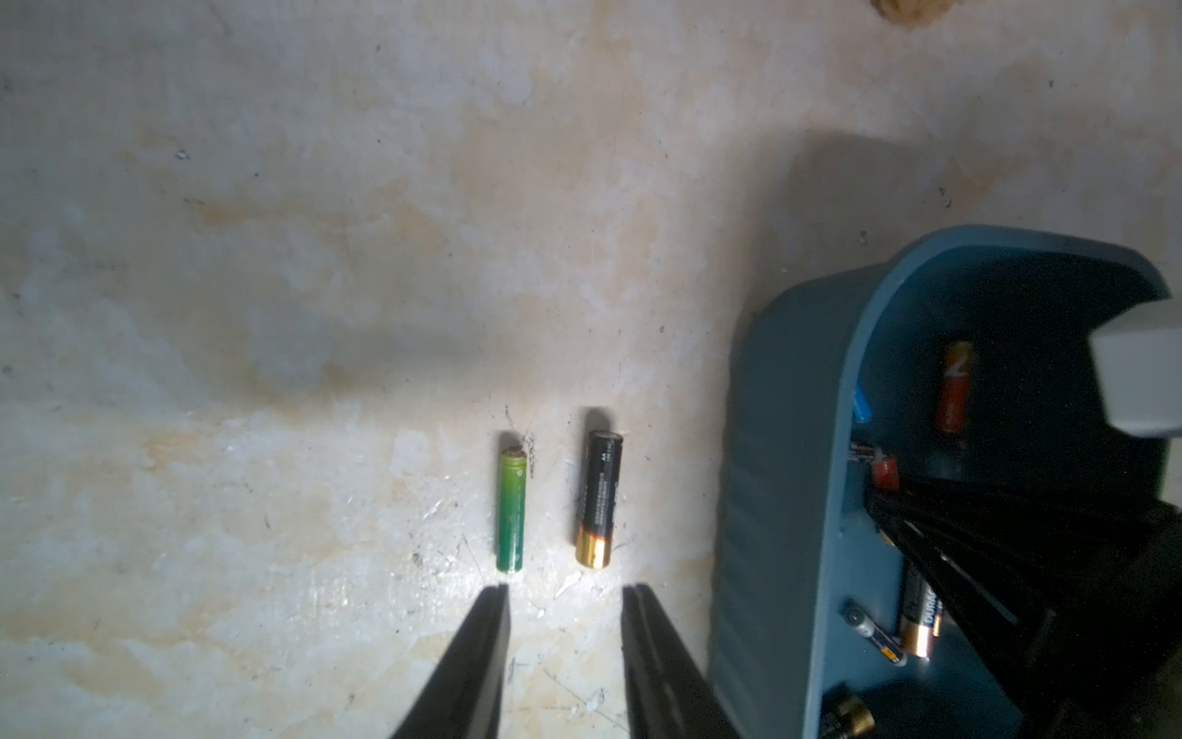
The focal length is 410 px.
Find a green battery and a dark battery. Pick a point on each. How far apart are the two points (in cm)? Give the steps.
Green battery: pixel (511, 516), depth ≈ 15.4 cm
Dark battery: pixel (605, 444), depth ≈ 15.7 cm
Difference in the image plane ≈ 4.3 cm
Depth difference = 15.7 − 15.4 = 0.3 cm
Straight-line distance = √(difference in the image plane² + depth difference²) = √(4.3² + 0.3²) = 4.3 cm
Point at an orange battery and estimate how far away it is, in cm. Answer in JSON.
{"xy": [958, 355], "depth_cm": 20.4}
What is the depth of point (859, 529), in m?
0.205
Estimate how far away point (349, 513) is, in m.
0.148
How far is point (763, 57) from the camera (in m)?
0.171
